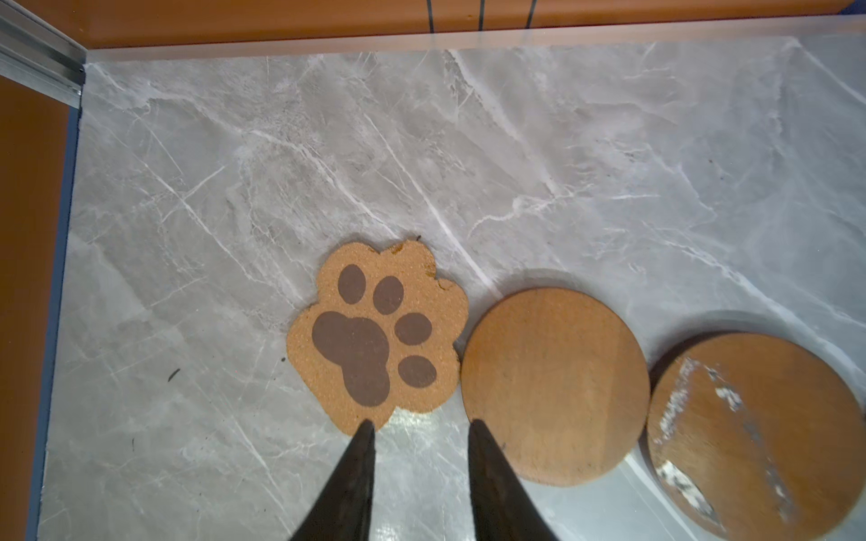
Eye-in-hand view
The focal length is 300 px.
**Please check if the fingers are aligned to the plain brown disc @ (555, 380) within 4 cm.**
No

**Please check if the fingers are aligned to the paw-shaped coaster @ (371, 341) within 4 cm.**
No

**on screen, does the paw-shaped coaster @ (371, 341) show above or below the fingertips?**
The paw-shaped coaster @ (371, 341) appears above the fingertips in the photo.

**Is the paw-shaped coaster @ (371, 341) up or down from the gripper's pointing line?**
It's down.

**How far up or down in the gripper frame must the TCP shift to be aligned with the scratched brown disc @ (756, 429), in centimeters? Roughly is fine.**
You'd move 6 cm down.

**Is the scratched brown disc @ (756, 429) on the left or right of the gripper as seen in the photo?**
Right for the scratched brown disc @ (756, 429).

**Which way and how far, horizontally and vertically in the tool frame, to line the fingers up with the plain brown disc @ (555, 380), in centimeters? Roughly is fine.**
It's 8 cm right and 5 cm down in the gripper's frame.

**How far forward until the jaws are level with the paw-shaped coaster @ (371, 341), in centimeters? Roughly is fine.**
Approximately 10 cm.

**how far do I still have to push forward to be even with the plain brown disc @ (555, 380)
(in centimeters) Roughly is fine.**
Approximately 7 cm.

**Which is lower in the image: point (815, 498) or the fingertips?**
Point (815, 498) is lower in the image.

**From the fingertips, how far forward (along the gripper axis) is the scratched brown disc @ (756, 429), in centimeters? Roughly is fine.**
It's 5 cm.

